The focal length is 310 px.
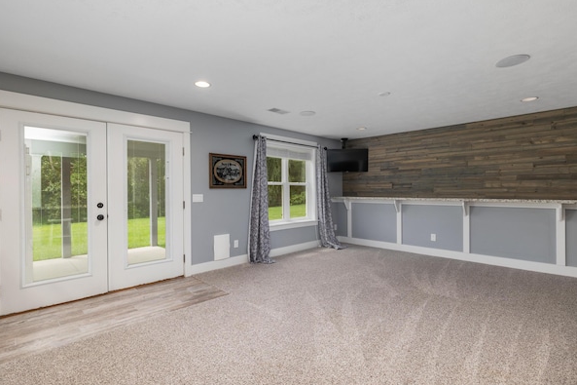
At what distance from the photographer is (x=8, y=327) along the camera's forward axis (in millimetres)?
2701

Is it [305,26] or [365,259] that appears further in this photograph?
[365,259]

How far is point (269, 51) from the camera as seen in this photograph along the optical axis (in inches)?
99.3

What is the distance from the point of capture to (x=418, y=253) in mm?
5666

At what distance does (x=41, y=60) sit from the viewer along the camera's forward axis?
8.80 feet

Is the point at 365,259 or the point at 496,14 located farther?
the point at 365,259

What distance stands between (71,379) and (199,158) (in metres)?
3.02

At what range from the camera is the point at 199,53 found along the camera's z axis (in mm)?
2558

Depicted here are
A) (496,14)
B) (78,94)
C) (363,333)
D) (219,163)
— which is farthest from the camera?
(219,163)

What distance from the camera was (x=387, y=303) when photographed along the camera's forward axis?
3.23 meters

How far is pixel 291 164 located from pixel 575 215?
4433 millimetres

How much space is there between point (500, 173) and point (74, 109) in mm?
5941

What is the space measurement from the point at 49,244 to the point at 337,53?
3.52m

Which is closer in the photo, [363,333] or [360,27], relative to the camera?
[360,27]

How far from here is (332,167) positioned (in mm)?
6524

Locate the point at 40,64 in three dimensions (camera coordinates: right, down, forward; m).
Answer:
(-2.25, -1.15, 2.76)

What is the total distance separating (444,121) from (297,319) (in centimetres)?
409

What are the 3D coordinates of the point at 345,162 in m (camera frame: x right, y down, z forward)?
(1.21, -0.63, 6.47)

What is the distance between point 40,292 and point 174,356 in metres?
1.99

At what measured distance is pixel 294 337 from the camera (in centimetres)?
248

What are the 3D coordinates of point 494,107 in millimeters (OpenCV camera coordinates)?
(2851, -1168, 4259)

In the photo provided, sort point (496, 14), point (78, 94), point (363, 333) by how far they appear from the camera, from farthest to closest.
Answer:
point (78, 94) > point (363, 333) > point (496, 14)

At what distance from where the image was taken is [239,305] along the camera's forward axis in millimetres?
3185
